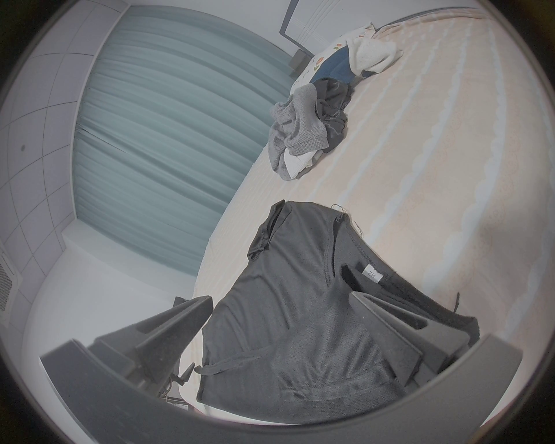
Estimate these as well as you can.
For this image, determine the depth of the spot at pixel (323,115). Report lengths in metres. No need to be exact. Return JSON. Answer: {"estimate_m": 0.29}
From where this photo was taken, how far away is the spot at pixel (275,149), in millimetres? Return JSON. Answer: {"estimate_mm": 392}
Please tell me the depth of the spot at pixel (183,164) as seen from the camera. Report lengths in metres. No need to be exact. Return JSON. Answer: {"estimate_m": 1.40}
